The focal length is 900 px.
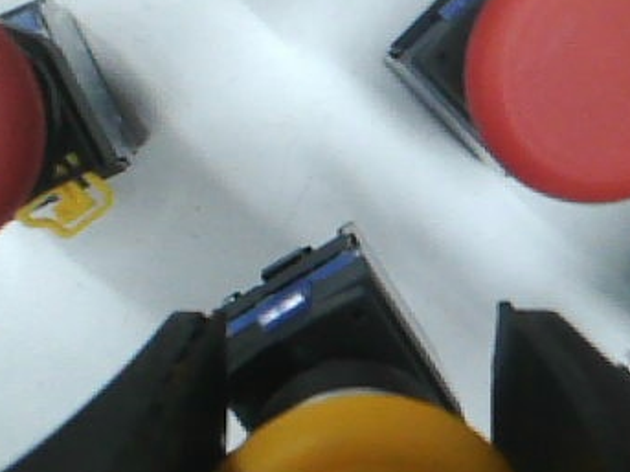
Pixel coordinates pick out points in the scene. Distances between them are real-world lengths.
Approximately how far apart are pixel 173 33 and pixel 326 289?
3.01 inches

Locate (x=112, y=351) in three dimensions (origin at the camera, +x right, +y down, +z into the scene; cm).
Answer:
(-4.4, 2.5, 20.4)

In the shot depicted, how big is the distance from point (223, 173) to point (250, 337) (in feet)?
0.194

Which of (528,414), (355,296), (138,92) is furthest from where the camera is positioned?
(138,92)

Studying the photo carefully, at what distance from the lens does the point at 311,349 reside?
142 millimetres

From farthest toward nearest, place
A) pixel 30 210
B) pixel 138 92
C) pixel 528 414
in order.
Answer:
pixel 138 92 > pixel 30 210 > pixel 528 414

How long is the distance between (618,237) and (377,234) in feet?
0.183

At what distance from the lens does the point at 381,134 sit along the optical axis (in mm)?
197

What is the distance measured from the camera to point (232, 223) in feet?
0.655

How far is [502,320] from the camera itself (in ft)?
0.413

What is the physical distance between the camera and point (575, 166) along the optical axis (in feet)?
0.409

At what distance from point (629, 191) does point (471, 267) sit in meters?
0.080

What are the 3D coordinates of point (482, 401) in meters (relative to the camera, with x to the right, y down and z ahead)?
(0.039, 0.038, 0.212)

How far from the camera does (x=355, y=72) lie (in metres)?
0.194

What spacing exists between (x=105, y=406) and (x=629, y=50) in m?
0.081

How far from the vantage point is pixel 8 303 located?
200mm

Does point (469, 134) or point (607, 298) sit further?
point (607, 298)

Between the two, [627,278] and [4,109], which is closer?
[4,109]

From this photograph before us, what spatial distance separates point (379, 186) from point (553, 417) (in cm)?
10.4

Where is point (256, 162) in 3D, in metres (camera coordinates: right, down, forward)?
(-0.013, -0.016, 0.197)

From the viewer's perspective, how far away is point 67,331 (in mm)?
202

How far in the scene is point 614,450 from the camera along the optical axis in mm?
84

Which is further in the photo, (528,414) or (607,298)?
(607,298)
